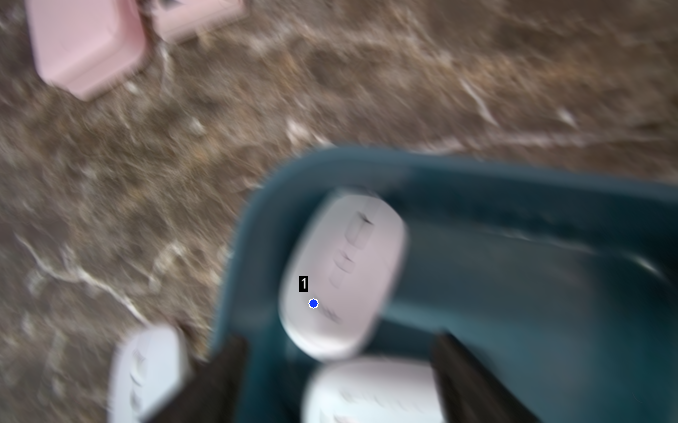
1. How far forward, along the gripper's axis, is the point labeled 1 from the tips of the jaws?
about 1.3 inches
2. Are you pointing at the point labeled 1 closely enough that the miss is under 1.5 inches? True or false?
true
